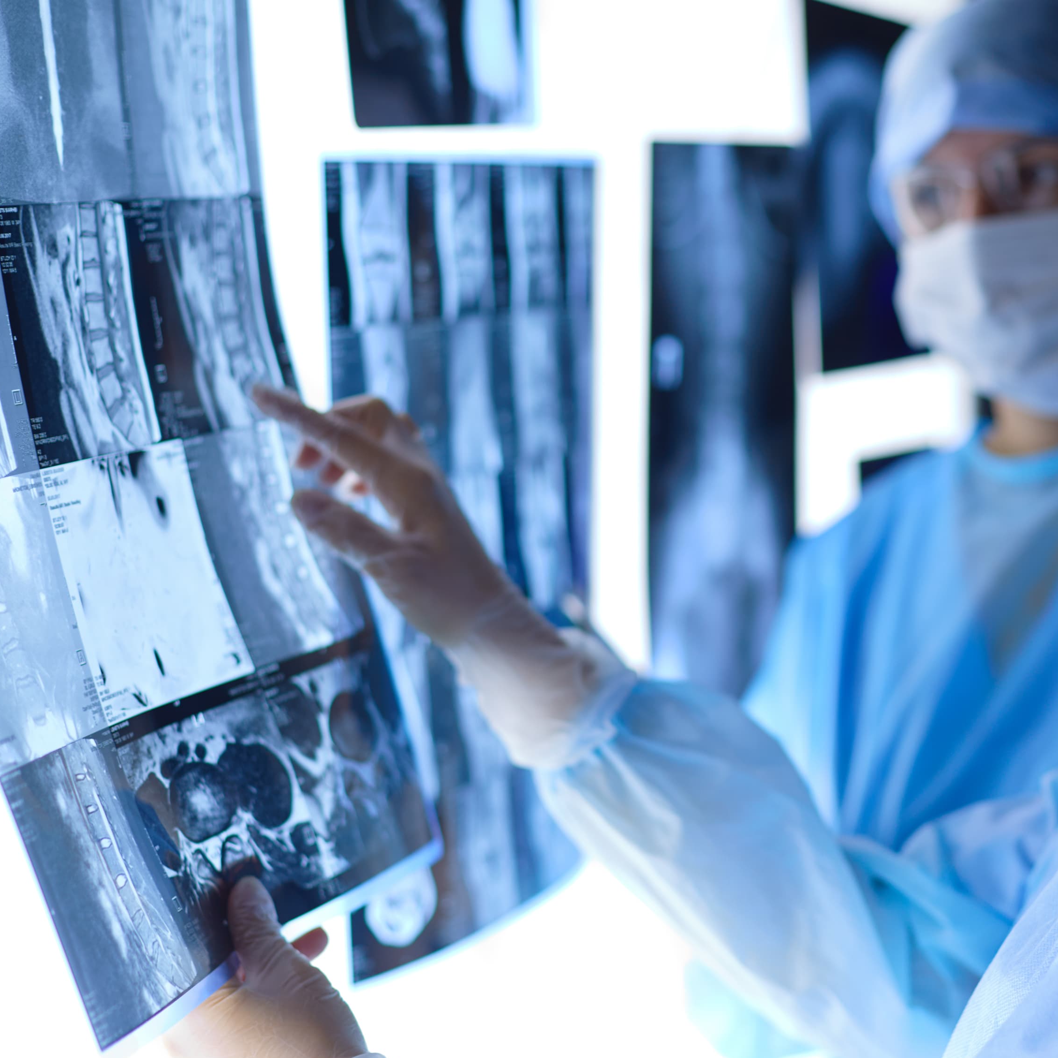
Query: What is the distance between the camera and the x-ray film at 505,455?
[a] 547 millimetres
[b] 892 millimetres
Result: b
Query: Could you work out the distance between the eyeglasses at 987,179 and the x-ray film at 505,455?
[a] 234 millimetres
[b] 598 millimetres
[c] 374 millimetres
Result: c
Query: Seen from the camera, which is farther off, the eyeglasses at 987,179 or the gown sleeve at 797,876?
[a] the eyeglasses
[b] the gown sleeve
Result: a
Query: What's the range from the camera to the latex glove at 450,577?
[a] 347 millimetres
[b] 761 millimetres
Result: b
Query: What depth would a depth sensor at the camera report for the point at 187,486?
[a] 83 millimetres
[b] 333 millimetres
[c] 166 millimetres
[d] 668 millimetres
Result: d
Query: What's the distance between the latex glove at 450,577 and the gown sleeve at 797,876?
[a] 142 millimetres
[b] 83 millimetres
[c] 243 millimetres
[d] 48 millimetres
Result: c
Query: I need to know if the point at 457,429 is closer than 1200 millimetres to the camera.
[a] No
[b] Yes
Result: b
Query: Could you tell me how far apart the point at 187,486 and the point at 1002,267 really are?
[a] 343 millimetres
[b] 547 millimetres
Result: b
